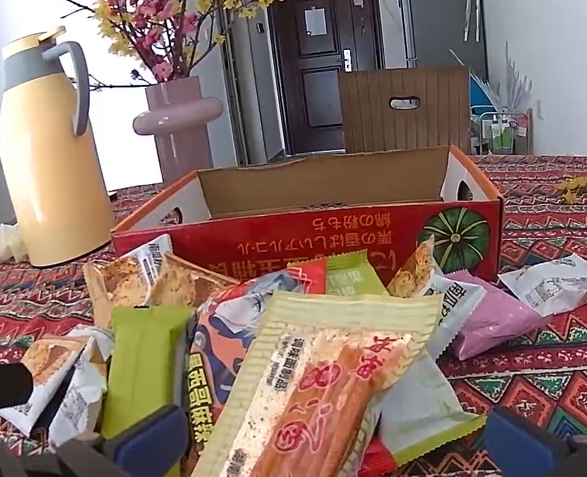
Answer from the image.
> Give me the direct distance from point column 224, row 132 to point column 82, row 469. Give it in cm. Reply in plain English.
roughly 365.2 cm
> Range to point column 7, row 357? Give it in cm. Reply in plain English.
33.7 cm, roughly.
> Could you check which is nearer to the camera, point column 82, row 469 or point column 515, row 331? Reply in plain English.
The nearer one is point column 82, row 469.
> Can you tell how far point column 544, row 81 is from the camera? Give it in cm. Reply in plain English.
That's 166.9 cm.
